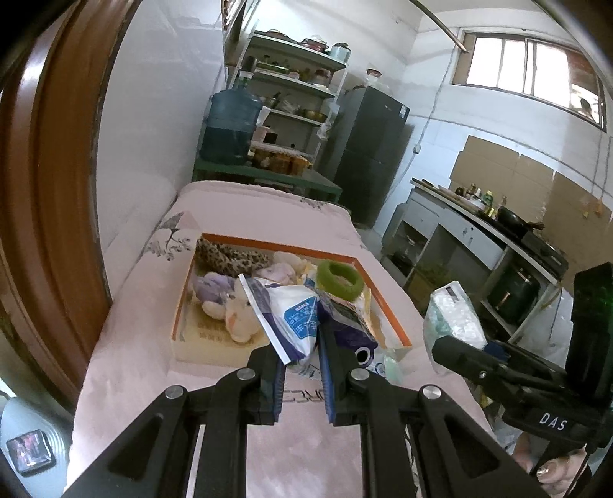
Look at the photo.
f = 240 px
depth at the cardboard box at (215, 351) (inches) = 8
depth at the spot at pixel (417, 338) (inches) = 14
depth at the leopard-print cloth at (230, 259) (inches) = 13
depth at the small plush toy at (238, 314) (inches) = 10
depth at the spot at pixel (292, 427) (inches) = 7
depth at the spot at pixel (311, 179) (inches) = 50
